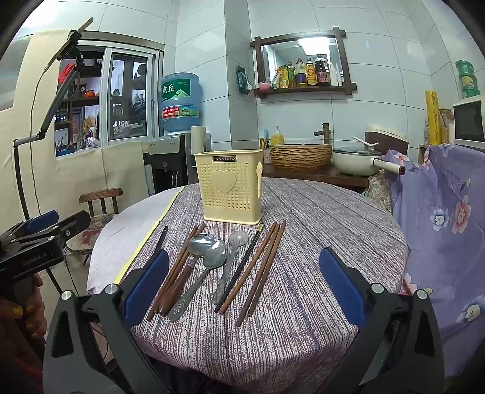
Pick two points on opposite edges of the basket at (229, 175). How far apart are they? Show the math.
True size ~ 15.6 cm
Edges: (228, 150), (228, 222)
Size in the image = 222 - 150 = 72 px
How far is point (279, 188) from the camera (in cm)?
65.3
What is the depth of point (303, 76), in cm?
104.5
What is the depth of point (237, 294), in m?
0.20
